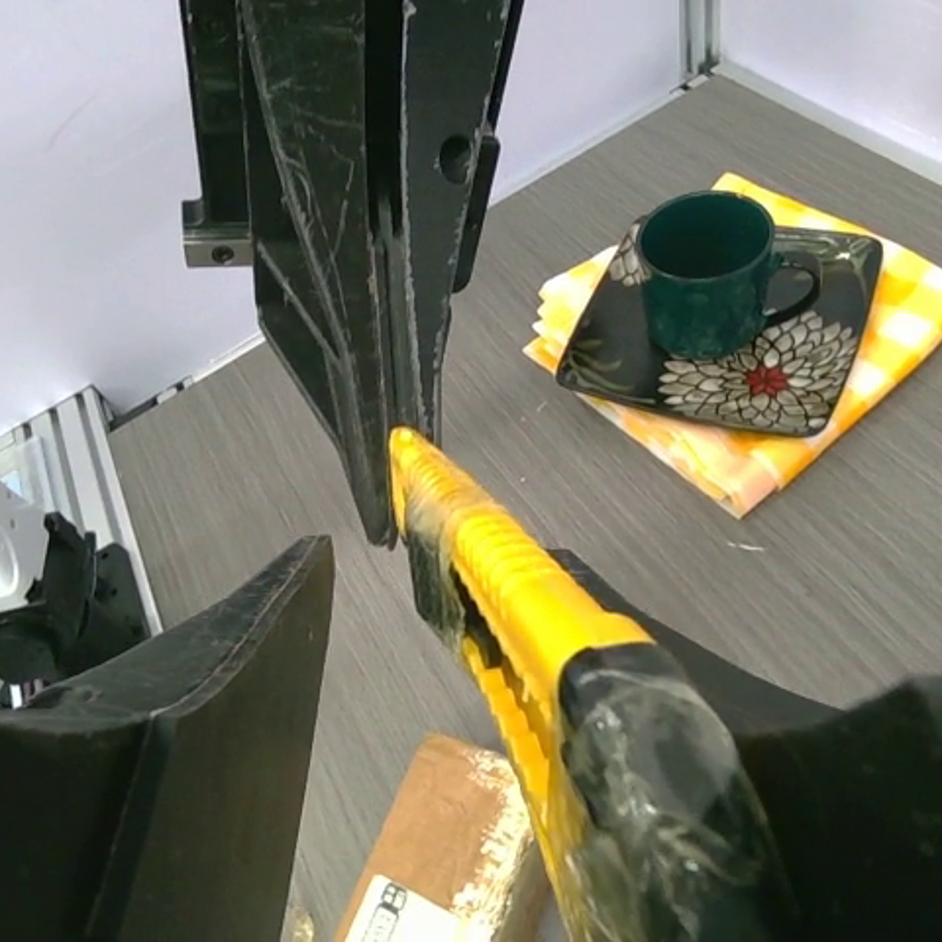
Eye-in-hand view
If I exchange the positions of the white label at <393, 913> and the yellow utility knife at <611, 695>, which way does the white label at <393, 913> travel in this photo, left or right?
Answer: right
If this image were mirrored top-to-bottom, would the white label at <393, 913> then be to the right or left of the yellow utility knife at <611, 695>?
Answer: left
